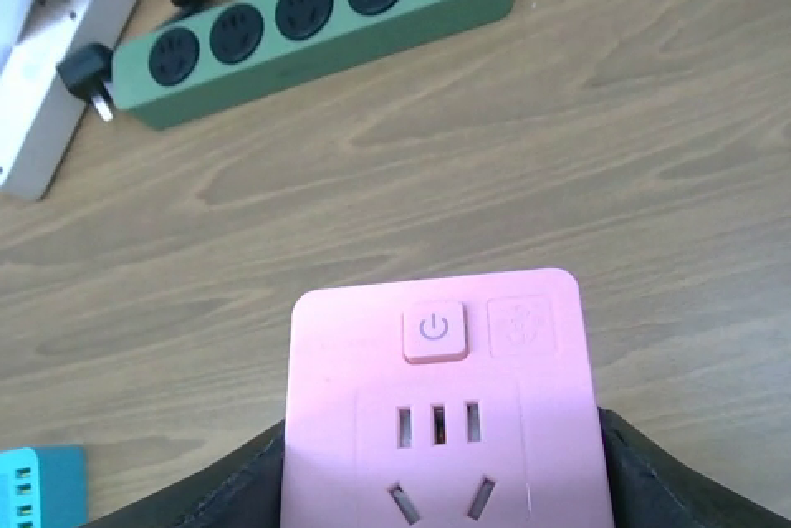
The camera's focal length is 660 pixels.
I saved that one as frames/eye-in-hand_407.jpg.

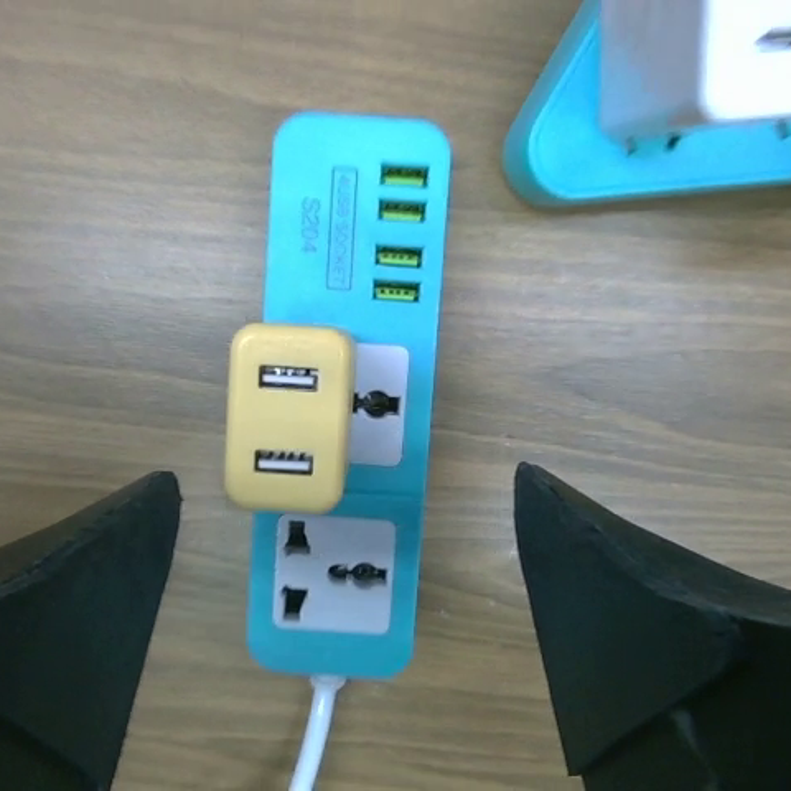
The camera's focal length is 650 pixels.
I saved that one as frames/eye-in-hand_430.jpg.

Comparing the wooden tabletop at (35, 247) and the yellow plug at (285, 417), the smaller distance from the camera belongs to the yellow plug.
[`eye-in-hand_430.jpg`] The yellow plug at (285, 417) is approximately 2.6 centimeters in width.
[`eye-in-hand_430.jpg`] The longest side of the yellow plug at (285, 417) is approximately 3.9 centimeters.
